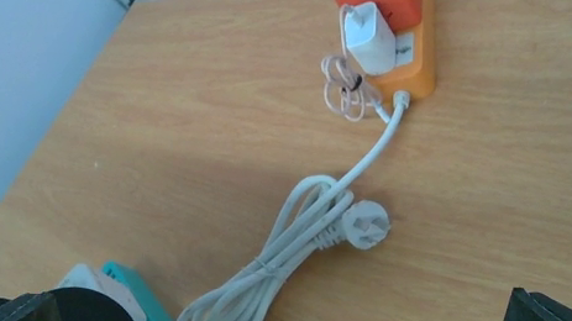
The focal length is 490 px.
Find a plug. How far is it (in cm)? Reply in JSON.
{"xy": [371, 42], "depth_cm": 37.4}
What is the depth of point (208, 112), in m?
0.565
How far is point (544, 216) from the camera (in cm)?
30.5
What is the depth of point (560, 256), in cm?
28.9
